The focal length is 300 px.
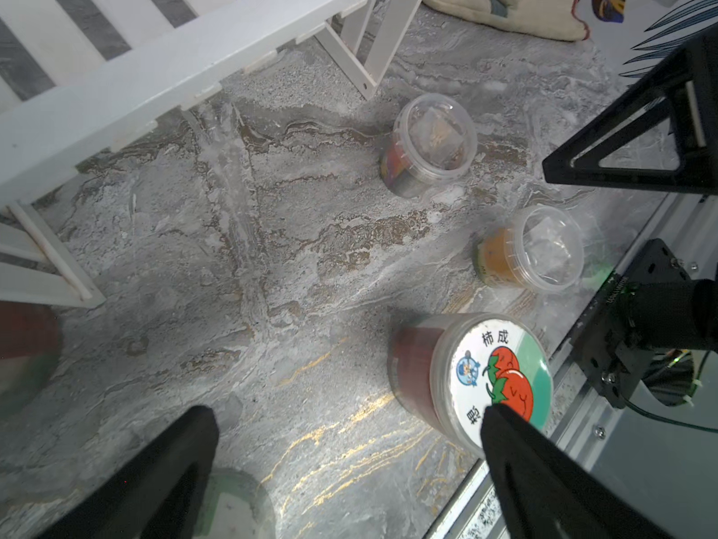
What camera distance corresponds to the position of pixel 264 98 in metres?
0.265

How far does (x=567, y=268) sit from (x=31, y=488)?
40.7cm

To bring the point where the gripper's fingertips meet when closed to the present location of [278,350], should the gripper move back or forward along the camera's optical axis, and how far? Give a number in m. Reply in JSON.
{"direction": "forward", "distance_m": 0.144}

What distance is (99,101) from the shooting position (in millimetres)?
109

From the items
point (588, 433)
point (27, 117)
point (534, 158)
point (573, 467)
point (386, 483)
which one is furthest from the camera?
point (534, 158)

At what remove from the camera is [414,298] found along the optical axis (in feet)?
0.926

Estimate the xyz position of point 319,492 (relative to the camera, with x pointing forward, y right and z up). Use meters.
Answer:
(0.238, -0.031, -0.159)

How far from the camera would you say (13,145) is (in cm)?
9.9

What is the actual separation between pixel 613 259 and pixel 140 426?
1.596ft

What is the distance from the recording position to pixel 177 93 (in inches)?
4.62

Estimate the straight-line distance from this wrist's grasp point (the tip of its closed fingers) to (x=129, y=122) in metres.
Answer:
0.133

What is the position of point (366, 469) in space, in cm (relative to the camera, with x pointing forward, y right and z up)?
(25.0, 0.5, -14.9)

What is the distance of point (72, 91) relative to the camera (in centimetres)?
10.7

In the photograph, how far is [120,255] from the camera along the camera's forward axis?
21.7cm

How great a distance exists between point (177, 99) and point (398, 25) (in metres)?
0.196

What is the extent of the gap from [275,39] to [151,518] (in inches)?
6.56

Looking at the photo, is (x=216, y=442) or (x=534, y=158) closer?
(x=216, y=442)

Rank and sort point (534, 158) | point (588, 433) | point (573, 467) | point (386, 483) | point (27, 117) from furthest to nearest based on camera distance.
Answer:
1. point (534, 158)
2. point (588, 433)
3. point (386, 483)
4. point (27, 117)
5. point (573, 467)

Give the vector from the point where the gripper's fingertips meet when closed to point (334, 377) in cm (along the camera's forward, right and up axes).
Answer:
(15.4, -1.8, -3.7)

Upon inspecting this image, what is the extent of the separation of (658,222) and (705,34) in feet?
1.185

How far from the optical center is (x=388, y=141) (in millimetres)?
297

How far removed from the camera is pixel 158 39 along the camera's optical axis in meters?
0.118

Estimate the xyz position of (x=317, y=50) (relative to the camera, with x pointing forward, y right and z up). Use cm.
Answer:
(28.7, -4.1, 20.4)

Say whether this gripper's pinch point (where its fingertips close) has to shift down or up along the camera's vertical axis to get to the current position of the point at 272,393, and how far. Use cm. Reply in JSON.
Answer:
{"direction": "down", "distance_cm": 4.4}

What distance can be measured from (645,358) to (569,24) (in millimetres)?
394

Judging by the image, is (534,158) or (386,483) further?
(534,158)

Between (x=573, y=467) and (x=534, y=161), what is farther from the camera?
(x=534, y=161)
